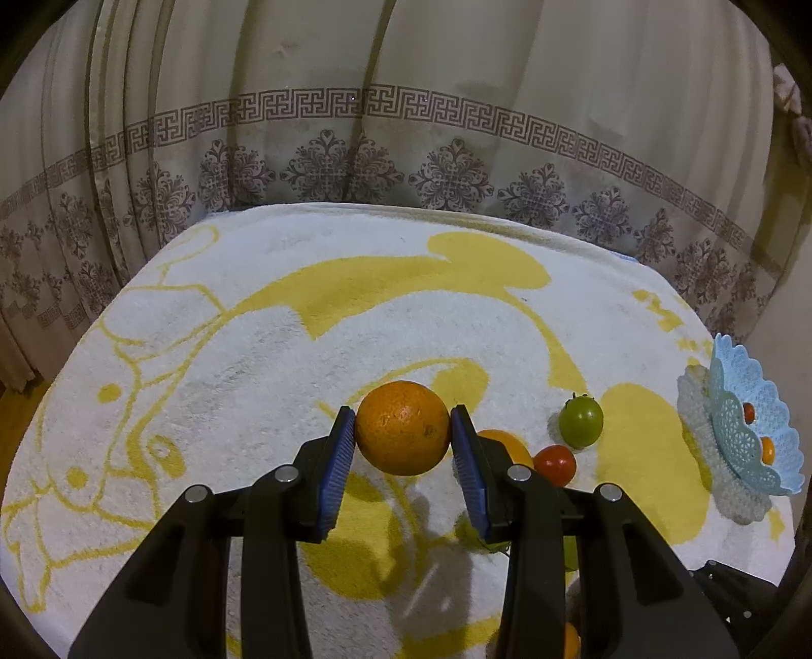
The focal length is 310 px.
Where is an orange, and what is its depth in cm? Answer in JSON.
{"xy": [401, 422], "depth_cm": 10.7}
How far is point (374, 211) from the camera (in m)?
0.403
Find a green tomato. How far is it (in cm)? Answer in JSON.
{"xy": [579, 419], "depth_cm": 17.3}
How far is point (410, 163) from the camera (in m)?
0.423
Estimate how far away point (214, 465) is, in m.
0.143
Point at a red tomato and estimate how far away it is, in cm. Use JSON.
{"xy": [553, 461], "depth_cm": 15.5}
